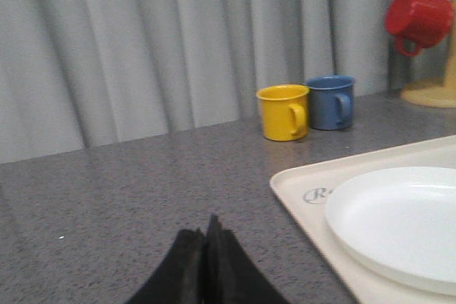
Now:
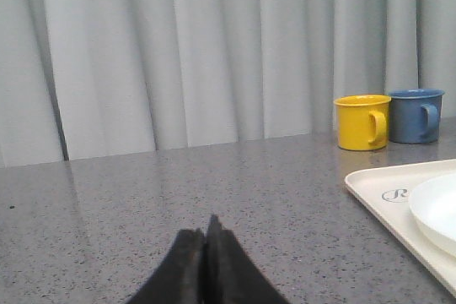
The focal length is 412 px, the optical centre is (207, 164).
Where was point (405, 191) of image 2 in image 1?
[324, 190]
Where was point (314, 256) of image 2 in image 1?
hidden
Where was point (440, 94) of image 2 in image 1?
[351, 83]
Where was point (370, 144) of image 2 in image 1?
[293, 135]
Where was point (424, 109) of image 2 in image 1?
[338, 99]
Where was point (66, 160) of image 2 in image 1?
out of view
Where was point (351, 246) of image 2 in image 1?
[278, 257]
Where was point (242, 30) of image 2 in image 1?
[163, 20]
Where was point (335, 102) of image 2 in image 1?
[258, 95]
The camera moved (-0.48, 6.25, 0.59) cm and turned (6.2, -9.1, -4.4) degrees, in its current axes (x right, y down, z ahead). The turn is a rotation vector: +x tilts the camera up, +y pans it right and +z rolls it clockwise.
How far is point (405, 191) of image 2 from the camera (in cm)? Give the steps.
In image 1: (324, 190)
Lens distortion: small
Corrected for the turn = (324, 190) rotated by (-6.2, 9.1, 4.4) degrees = (397, 251)
Parallax in y = 251 - 191 = 60 px
Pixels from centre = 251 - 164 = 87 px
Depth = (focal length * move down - pixels from centre * move ahead) / parallax = (412 * 6.25 - 87 * 0.59) / 60 = (2575 - 51.33) / 60 = 2523.67 / 60 = 42.1 cm
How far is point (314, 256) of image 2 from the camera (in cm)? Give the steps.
In image 1: hidden, so can't triangulate
Estimated depth: about 32.9 cm
